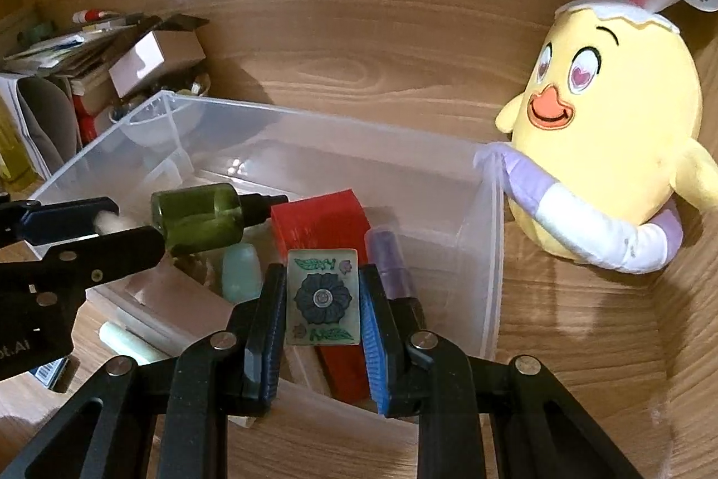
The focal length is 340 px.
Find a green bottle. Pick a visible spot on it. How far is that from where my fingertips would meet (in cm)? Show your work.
Where the fingertips would meet: at (321, 284), depth ≈ 12.9 cm
Green bottle: at (199, 219), depth ≈ 19.6 cm
Forward = object depth − fingertip depth = 19.6 − 12.9 = 6.7 cm
Right of the fingertips ≈ -7.2 cm
Down from the fingertips ≈ -1.9 cm
Straight-line distance = √(forward² + right² + down²) = √(6.7² + (-7.2)² + (-1.9)²) = 10.0 cm
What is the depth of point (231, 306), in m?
0.17
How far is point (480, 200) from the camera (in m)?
0.20
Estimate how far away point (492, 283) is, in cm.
11.7
